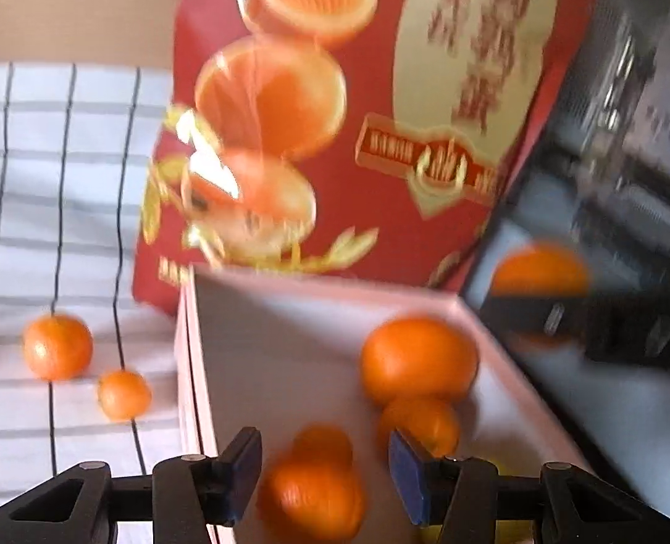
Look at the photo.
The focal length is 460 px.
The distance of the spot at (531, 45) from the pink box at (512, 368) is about 22 centimeters.
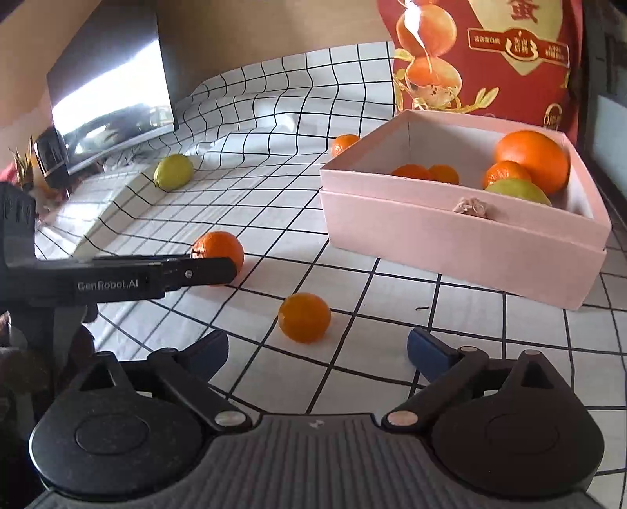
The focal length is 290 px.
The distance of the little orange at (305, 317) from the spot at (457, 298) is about 10 centimeters.
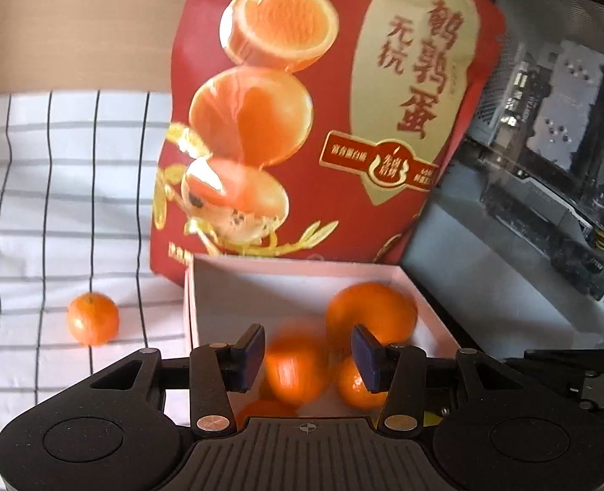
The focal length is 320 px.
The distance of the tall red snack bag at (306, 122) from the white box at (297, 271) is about 11 centimeters.
